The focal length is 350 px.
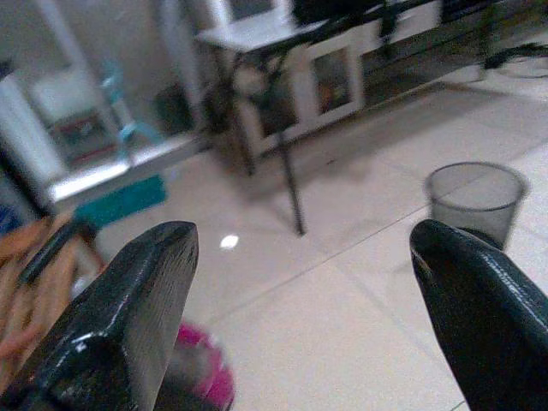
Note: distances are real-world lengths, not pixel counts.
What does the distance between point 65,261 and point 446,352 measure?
2.907ft

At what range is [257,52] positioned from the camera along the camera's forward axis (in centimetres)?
91.5

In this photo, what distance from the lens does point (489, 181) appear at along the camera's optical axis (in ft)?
3.277

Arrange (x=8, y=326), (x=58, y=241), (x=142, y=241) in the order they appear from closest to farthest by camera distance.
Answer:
(x=142, y=241) < (x=8, y=326) < (x=58, y=241)

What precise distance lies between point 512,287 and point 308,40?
991mm

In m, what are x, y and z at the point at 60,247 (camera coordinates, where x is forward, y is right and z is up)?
(0.813, -0.514, -0.100)

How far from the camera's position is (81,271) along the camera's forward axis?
86.0 centimetres

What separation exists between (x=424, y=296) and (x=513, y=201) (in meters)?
0.970

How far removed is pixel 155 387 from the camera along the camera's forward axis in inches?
2.83

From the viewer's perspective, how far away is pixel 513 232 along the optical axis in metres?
1.072

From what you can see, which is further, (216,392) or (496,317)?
(216,392)

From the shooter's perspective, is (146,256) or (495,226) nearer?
(146,256)

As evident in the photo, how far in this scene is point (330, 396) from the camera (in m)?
0.818

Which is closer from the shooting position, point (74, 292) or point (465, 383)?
point (465, 383)

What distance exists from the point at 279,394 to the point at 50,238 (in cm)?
66.8

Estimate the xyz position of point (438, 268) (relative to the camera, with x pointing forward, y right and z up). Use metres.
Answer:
(0.087, 0.041, -0.016)

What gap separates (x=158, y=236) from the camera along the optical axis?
83 mm

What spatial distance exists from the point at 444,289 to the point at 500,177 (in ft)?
3.480

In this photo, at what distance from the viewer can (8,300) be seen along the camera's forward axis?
2.320ft

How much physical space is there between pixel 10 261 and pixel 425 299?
3.322ft

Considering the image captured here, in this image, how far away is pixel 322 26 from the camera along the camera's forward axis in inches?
37.24

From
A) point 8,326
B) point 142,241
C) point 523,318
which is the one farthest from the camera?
point 8,326

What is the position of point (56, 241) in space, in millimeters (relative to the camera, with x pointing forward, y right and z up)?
(807, -520, -88)
